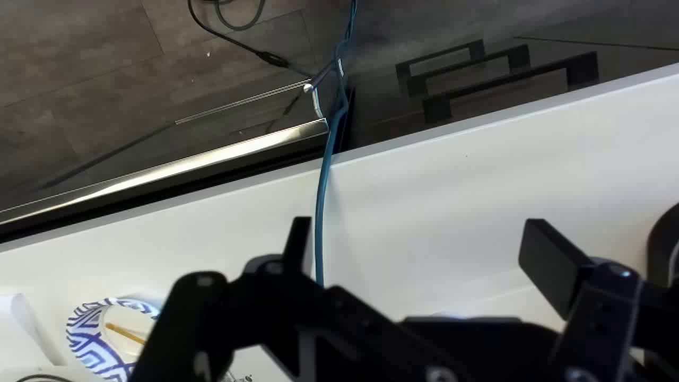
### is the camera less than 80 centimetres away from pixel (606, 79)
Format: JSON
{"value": true}

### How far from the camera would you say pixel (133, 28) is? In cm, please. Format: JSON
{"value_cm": 119.8}

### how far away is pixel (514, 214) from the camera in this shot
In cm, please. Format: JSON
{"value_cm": 44.3}

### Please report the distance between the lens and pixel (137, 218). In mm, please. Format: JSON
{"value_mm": 476}

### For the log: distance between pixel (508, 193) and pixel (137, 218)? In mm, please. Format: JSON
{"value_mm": 438}

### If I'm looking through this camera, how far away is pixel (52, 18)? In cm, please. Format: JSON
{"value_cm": 119.1}

